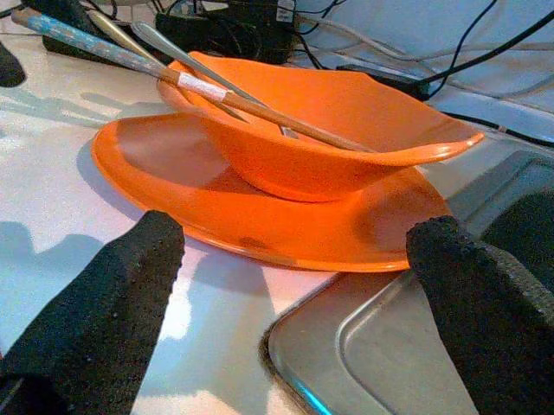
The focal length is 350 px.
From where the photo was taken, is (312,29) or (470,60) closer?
(470,60)

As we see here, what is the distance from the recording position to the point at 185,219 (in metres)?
0.175

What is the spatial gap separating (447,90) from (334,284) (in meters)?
0.430

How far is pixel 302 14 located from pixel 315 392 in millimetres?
634

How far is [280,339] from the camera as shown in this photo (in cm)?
13.2

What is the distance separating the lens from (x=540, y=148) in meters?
0.407

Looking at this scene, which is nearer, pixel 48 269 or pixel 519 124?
pixel 48 269

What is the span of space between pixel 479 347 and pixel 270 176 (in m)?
0.132

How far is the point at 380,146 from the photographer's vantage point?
0.253 meters

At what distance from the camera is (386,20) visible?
1.697 feet

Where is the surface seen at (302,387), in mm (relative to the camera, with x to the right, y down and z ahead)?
(9, 64, 116)

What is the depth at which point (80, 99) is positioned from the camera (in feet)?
1.074

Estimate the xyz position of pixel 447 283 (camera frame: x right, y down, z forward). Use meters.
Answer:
(0.041, 0.020, 0.082)

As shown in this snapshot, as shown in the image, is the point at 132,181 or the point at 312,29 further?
the point at 312,29

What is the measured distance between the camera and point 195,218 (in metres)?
0.180

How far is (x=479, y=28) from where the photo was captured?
1.410ft

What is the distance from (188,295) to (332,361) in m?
0.065

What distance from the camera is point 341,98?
0.283 metres

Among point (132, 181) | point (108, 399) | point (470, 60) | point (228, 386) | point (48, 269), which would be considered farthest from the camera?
point (470, 60)

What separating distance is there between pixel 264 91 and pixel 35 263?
0.640 ft

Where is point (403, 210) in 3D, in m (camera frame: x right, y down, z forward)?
(0.083, 0.007, 0.222)

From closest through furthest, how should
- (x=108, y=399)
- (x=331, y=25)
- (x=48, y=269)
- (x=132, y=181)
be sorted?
(x=108, y=399), (x=48, y=269), (x=132, y=181), (x=331, y=25)

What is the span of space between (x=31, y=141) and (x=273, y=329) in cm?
22.2
